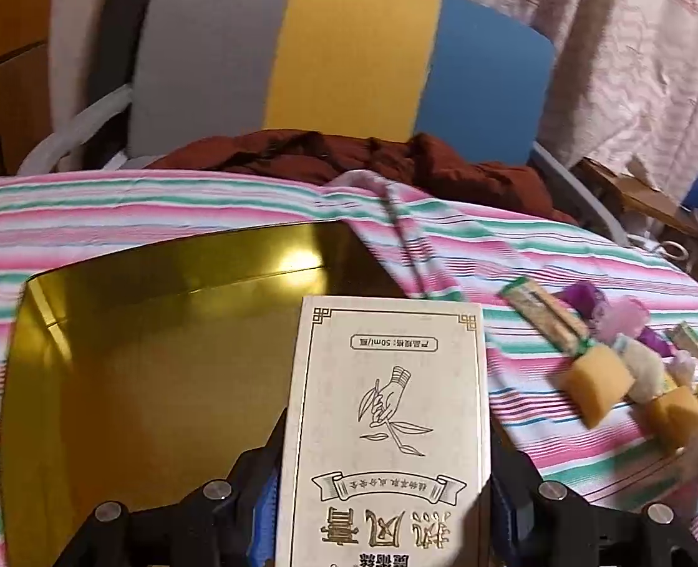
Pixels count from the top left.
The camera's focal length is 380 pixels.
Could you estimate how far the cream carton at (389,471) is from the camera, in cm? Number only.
8
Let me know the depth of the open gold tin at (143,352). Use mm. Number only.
249
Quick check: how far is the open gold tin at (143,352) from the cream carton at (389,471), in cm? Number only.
23
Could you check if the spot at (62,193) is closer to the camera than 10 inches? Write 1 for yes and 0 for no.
0
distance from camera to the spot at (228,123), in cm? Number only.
87
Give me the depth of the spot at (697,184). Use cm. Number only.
125
